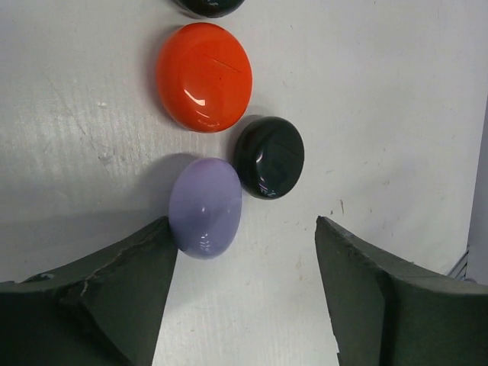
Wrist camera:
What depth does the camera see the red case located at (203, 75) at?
around 5 in
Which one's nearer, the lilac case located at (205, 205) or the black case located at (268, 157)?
the lilac case
